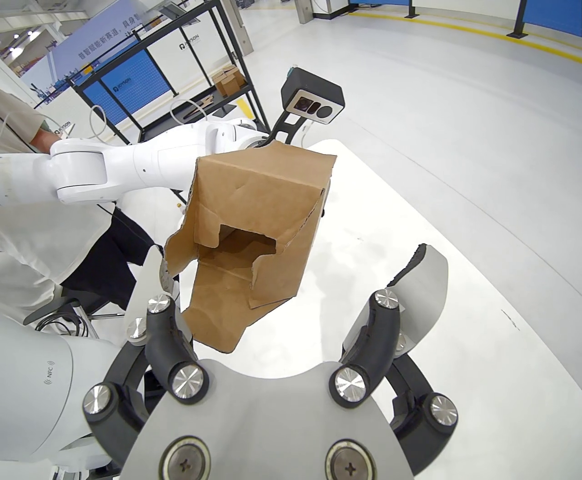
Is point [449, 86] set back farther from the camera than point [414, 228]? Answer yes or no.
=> yes
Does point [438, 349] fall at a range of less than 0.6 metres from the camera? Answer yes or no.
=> yes
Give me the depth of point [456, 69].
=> 1.66 metres
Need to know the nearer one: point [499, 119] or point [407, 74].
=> point [499, 119]
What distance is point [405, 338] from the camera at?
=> 0.08 metres
